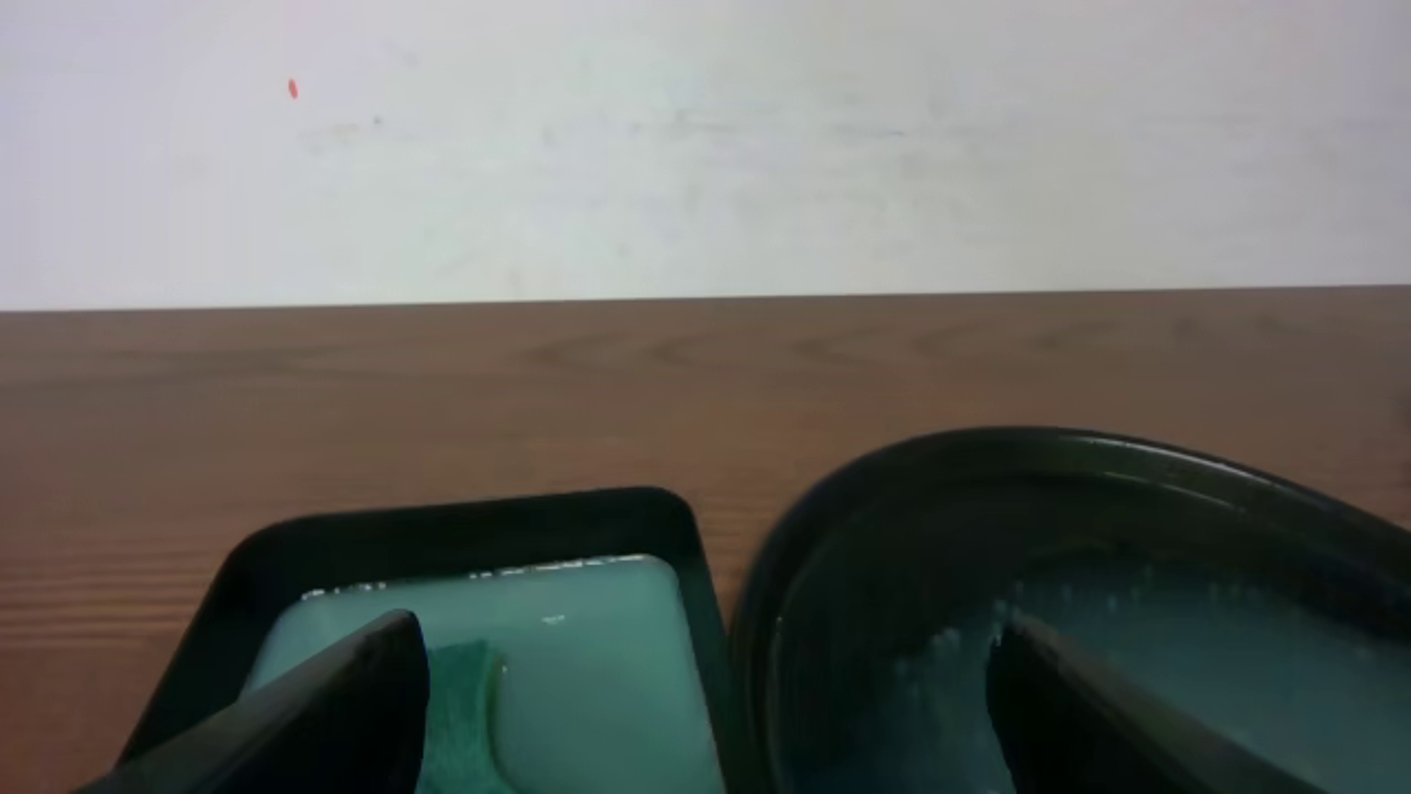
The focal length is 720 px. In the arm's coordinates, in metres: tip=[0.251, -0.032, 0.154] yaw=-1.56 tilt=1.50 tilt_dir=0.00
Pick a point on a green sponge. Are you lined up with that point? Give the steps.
Green sponge: at (453, 720)
Spot straight below the gripper: below the picture
Error right in the picture ≈ -0.080 m
Error up in the picture ≈ 0.086 m
Picture right, in the arm's axes = (cos(yaw), sin(yaw)) = (cos(-1.56), sin(-1.56)) = (0.011, -1.000)
Picture up, in the arm's axes = (-sin(yaw), cos(yaw)) = (1.000, 0.011)
Move = error right · picture right + error up · picture up = -0.080 · (0.011, -1.000) + 0.086 · (1.000, 0.011) = (0.085, 0.081) m
New position = tip + move = (0.251, -0.032) + (0.085, 0.081) = (0.336, 0.049) m
Length of the move = √(0.085² + 0.081²) = 0.117 m
Lined up (within 0.02 m)? 0.117 ≥ 0.02, so no
